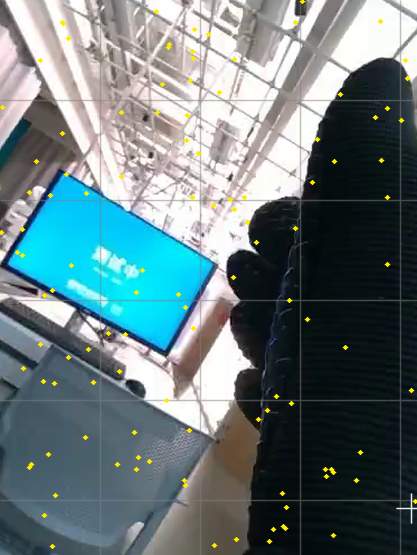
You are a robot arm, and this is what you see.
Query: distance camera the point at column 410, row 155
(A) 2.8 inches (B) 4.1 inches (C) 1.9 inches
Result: (A) 2.8 inches
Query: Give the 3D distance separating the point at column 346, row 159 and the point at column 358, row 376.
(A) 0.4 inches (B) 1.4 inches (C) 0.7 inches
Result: (B) 1.4 inches
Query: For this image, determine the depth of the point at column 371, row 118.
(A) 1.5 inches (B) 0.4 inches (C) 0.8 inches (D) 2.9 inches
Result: (D) 2.9 inches
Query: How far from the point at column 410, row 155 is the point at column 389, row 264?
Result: 0.8 inches
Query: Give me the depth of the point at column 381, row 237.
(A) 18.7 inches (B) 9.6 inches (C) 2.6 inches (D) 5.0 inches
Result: (C) 2.6 inches
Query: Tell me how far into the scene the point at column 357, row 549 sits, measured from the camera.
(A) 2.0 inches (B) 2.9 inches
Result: (A) 2.0 inches
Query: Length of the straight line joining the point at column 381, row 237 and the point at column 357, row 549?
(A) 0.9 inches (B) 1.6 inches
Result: (B) 1.6 inches
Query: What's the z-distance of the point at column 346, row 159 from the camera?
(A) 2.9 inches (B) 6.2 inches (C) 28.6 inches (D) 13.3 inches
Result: (A) 2.9 inches
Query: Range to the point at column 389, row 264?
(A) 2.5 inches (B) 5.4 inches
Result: (A) 2.5 inches
